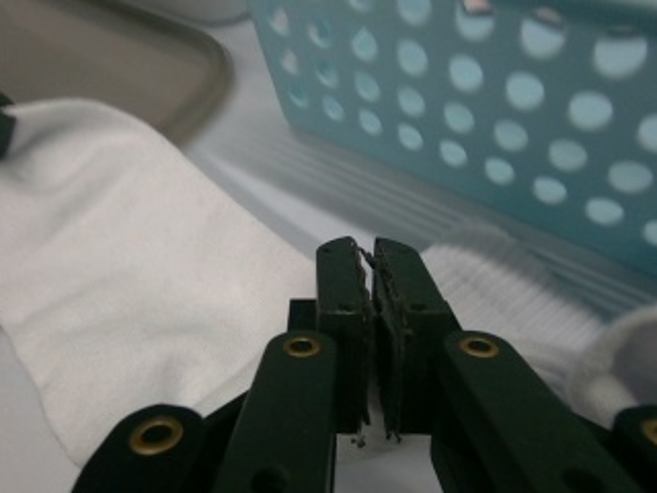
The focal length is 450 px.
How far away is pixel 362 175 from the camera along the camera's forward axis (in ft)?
0.549

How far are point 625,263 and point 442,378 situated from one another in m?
0.096

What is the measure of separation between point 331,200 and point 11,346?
11.7 cm

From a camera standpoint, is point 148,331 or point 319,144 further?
point 319,144

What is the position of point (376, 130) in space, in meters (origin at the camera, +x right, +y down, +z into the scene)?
(0.016, -0.039, 0.151)

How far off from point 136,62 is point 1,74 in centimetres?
7.4

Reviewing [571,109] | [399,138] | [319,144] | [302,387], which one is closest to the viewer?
[302,387]

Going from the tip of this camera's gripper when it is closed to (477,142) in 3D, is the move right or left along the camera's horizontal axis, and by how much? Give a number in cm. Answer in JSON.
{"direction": "right", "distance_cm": 3.6}

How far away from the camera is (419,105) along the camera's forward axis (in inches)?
5.14

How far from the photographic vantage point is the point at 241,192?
170 millimetres

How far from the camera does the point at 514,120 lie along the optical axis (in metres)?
0.115

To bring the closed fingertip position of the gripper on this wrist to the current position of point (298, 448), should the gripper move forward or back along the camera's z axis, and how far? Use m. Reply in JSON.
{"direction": "back", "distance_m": 0.060}

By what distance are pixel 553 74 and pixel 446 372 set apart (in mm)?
72

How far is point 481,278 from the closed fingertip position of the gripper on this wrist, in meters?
0.034

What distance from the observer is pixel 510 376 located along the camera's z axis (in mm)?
65

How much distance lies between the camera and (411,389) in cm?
7.8

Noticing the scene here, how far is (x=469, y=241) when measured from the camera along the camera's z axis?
0.133m

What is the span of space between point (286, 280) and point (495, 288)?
56 millimetres

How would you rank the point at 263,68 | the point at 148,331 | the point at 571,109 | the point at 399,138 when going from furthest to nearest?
the point at 263,68 → the point at 399,138 → the point at 148,331 → the point at 571,109

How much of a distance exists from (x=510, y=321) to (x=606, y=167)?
45 millimetres

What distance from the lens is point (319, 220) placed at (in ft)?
0.523

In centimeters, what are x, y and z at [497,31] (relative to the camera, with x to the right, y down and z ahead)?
(3.7, -4.7, 9.8)

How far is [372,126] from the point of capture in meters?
0.150

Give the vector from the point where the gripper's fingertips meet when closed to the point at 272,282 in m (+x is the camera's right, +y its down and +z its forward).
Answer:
(-0.023, 0.002, 0.014)

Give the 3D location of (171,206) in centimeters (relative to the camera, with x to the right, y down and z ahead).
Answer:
(-5.7, -1.5, 16.1)

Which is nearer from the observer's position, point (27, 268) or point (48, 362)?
point (48, 362)
